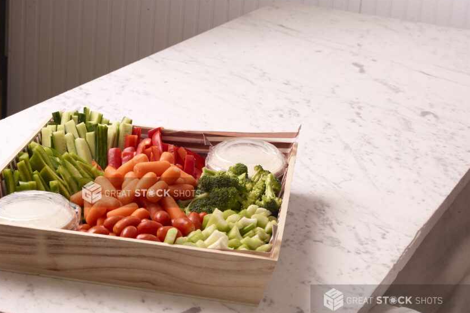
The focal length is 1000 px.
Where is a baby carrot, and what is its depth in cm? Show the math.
Location: (150, 167)
Edges: (133, 170), (169, 165)
Apparent size = sqrt((169 - 133)^2 + (170 - 165)^2) = 36 px
Actual size ≈ 4.0 cm
Distance = focal length * actual size / apparent size = 1000 * 4.0 / 36 = 111.1 cm
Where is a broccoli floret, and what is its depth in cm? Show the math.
Location: (215, 201)
Edges: (187, 207), (239, 195)
Apparent size = sqrt((239 - 187)^2 + (207 - 195)^2) = 53 px
Actual size ≈ 5.7 cm
Distance = focal length * actual size / apparent size = 1000 * 5.7 / 53 = 107.5 cm
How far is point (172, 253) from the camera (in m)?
0.961
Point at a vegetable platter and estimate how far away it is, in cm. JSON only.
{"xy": [133, 216], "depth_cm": 102.2}
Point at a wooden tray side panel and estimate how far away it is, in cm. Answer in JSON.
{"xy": [117, 260], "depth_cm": 98.0}
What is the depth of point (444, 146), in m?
1.363
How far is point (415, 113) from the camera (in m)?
1.477
